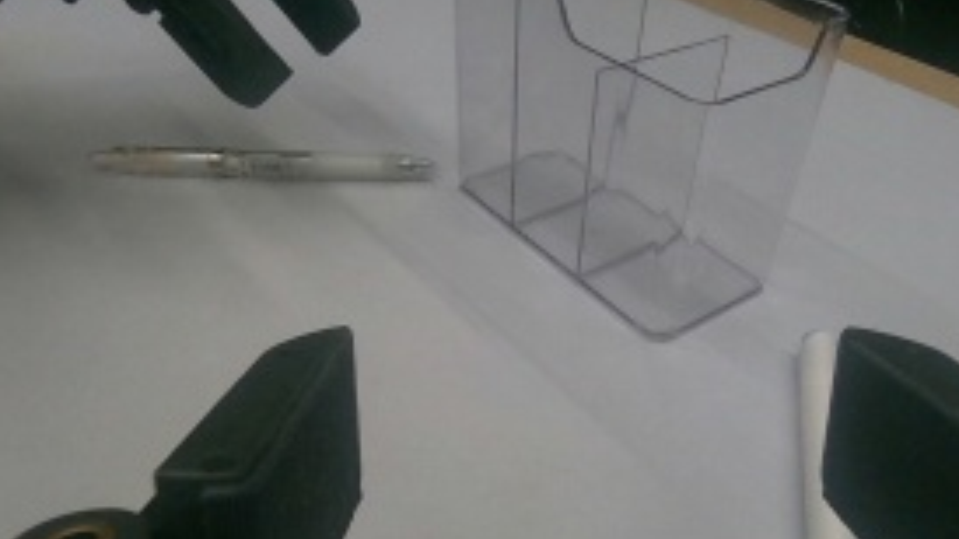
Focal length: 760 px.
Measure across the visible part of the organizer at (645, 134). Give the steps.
True span ≈ 12.8 cm
Opposite edges: (459, 78), (793, 184)
Apparent span = √((793 - 459)² + (184 - 78)²) = 350 px
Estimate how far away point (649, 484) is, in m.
0.214
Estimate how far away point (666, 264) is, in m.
0.238
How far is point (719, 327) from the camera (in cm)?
26.7
